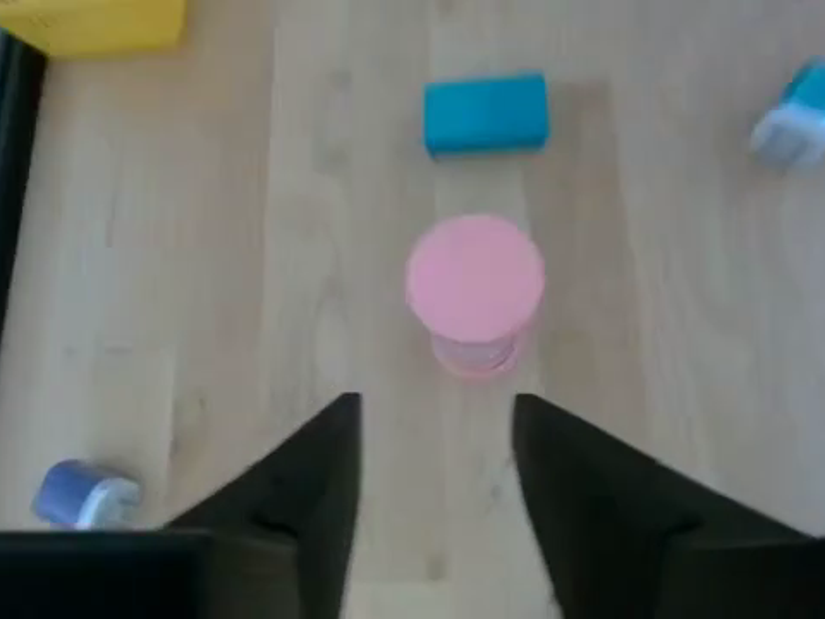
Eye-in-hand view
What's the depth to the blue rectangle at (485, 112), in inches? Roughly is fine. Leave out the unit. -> 11
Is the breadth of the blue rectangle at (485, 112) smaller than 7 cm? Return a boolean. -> True
